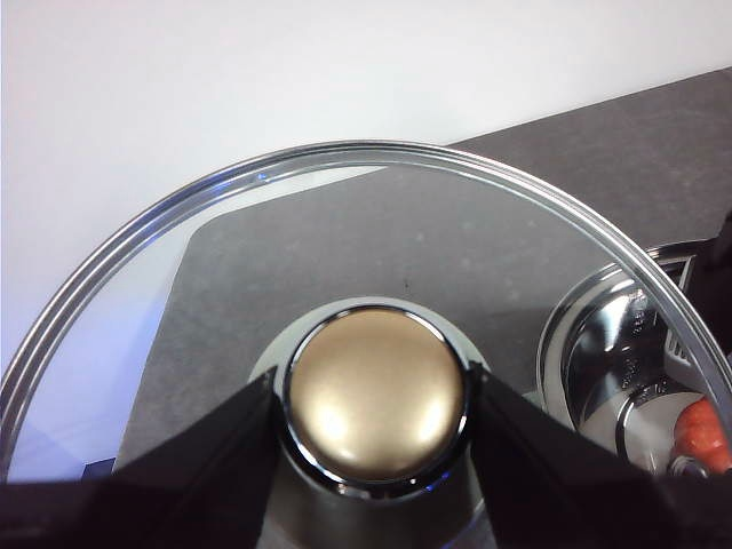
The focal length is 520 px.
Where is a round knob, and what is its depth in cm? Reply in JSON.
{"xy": [374, 389], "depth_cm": 10.6}
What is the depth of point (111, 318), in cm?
91.2
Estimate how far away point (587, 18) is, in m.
0.715
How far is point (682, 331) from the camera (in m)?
0.157
